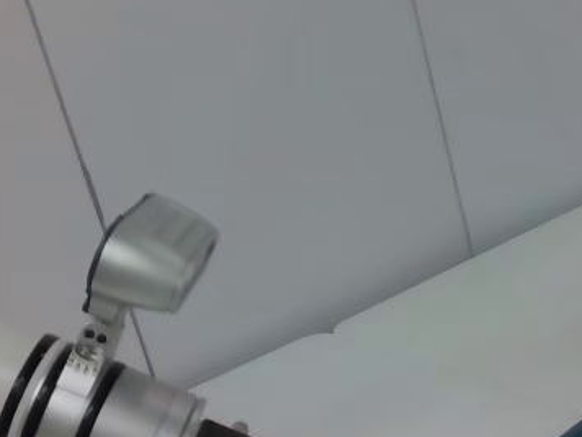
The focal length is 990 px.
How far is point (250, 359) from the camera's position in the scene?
3.101 feet

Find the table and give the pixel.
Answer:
[494, 334]

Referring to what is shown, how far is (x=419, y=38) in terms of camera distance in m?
0.961

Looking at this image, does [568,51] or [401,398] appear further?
[568,51]

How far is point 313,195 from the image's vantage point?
94.1 cm

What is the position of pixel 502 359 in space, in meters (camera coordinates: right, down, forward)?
(0.172, 0.114, 0.797)

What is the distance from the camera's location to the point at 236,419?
83.0 cm

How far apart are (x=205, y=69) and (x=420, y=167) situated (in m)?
0.248

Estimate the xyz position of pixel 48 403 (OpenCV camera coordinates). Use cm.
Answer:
(-11.1, 8.5, 46.3)

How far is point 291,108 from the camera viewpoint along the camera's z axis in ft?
3.003

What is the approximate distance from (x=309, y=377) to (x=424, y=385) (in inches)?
4.80

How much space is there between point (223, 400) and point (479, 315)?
0.245m

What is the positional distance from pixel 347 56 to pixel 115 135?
23.3 centimetres

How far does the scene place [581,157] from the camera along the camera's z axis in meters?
1.077

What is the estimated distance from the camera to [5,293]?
2.735 ft

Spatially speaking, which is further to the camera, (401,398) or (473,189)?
(473,189)

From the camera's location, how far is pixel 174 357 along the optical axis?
2.978 feet
